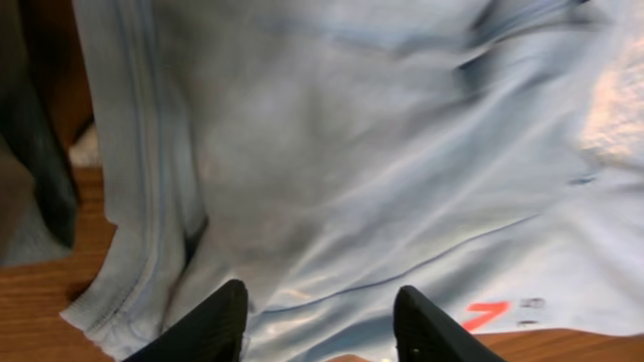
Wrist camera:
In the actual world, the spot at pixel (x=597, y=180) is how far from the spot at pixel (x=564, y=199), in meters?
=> Approx. 0.021 meters.
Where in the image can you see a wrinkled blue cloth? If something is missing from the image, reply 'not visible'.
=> (x=351, y=151)
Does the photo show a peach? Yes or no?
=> No.
